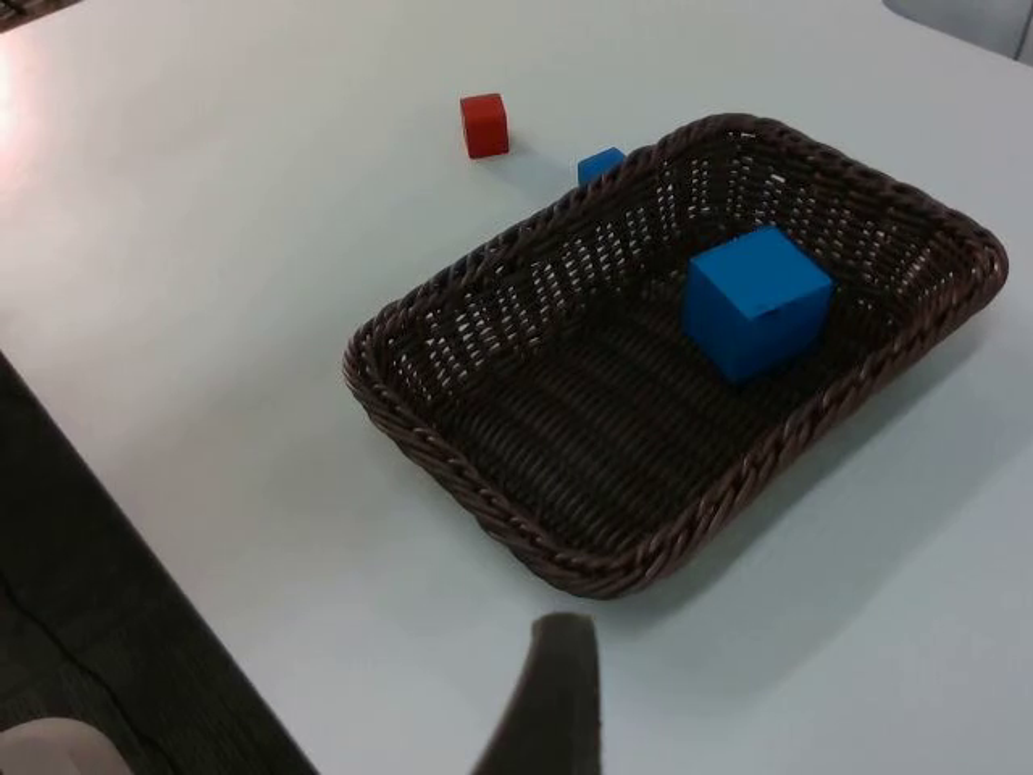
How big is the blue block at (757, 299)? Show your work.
Physical size ≈ 7.5 cm
Edge pixels: (688, 334), (819, 269)
Size in the image = √((819 - 688)² + (334 - 269)²) = 146 px
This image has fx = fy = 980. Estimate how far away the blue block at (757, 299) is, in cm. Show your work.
Distance = focal length · physical size / size in the image = 980 · 7.5 / 146 = 50.3 cm
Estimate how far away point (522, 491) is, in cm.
47.9
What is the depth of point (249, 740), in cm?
121.2
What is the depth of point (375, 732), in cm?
41.2
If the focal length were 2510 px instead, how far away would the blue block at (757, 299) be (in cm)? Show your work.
Distance = focal length · physical size / size in the image = 2510 · 7.5 / 146 = 128.9 cm
